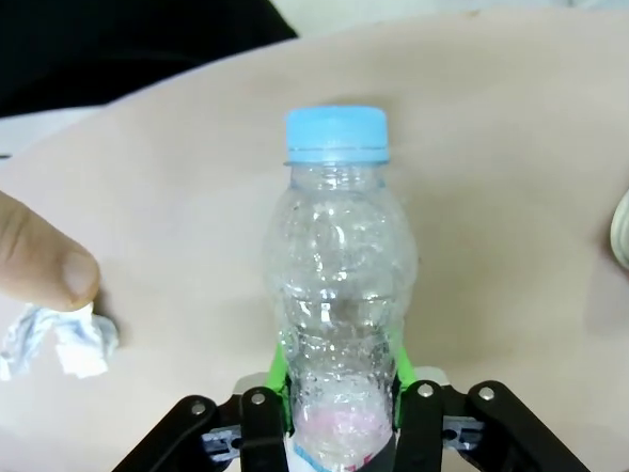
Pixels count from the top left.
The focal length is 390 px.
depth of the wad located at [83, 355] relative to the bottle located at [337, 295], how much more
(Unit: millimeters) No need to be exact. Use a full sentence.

The extra depth of the wad located at [83, 355] over the bottle located at [337, 295] is 62 millimetres.

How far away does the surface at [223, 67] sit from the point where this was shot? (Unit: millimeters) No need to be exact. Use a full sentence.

The z-distance from the camera to the surface at [223, 67] is 146 millimetres.

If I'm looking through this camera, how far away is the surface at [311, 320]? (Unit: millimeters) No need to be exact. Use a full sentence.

The camera is separated from the surface at [311, 320] by 108 millimetres.

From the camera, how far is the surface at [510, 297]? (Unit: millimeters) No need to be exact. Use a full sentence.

The surface at [510, 297] lies at roughly 149 millimetres from the camera.

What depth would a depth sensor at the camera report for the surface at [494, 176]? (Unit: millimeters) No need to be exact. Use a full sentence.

The surface at [494, 176] is at a depth of 140 millimetres.

